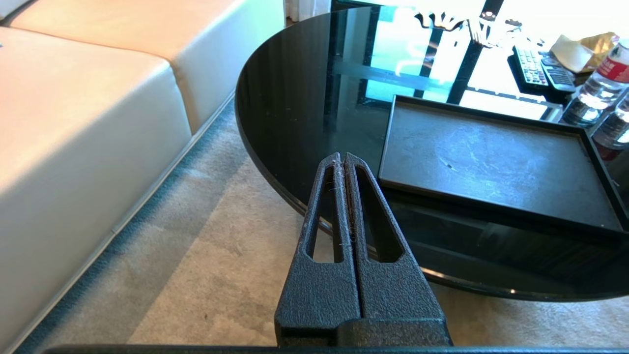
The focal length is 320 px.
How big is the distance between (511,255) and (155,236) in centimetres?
89.4

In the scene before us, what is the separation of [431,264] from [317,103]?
0.38 m

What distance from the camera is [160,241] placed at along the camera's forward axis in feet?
3.05

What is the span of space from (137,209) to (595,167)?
0.98m

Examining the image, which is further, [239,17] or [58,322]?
[239,17]

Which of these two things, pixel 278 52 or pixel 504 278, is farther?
pixel 278 52

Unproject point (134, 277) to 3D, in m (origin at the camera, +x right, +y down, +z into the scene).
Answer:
(-0.476, 0.251, 0.853)

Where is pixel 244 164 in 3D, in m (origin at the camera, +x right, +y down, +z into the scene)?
(-0.248, -0.065, 1.149)

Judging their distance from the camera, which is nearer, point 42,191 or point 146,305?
point 42,191

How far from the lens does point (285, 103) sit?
633mm

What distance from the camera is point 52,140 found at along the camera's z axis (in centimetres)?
57.8

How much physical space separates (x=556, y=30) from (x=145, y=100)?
1.15m

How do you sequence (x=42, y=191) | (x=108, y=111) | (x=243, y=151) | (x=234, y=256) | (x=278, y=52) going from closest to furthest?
(x=42, y=191) < (x=108, y=111) < (x=278, y=52) < (x=234, y=256) < (x=243, y=151)

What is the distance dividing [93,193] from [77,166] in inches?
3.07

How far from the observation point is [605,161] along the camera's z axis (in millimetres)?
561

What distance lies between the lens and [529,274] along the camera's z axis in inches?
15.89

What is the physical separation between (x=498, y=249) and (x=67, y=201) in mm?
748

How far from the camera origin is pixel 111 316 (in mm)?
781

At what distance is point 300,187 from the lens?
48.3 centimetres

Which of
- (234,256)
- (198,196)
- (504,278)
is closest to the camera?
(504,278)

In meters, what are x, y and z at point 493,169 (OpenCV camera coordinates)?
(0.294, -0.022, 0.523)

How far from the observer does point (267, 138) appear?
0.56 m

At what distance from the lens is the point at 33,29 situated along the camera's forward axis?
3.036ft
